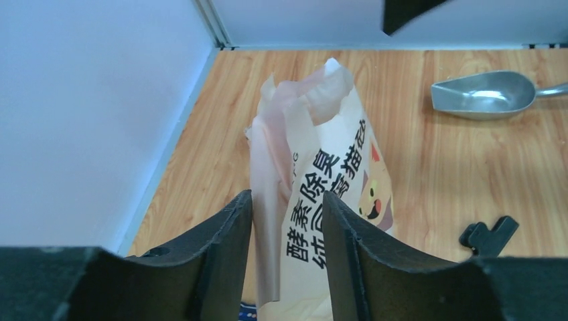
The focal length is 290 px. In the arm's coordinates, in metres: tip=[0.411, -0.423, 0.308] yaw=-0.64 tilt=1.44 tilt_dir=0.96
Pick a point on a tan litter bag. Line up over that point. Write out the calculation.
Tan litter bag: pixel (316, 155)
Where the gripper would land: (294, 210)
Gap right in the picture ~ 0.013 m
Gap up in the picture ~ 0.038 m
Picture right, in the arm's axes = (cos(yaw), sin(yaw)) = (cos(-0.64), sin(-0.64)) = (0.802, -0.597)
Picture up, in the arm's axes = (-sin(yaw), cos(yaw)) = (0.597, 0.802)
Move = gap right * picture right + gap up * picture up = 0.013 * (0.802, -0.597) + 0.038 * (0.597, 0.802) = (0.033, 0.023) m
Goal = tip + move = (0.411, -0.423) + (0.033, 0.023) = (0.444, -0.400) m
Length of the move = sqrt(0.033**2 + 0.023**2) = 0.040 m
Already lined up (within 0.02 m)? 0.040 >= 0.02, so no
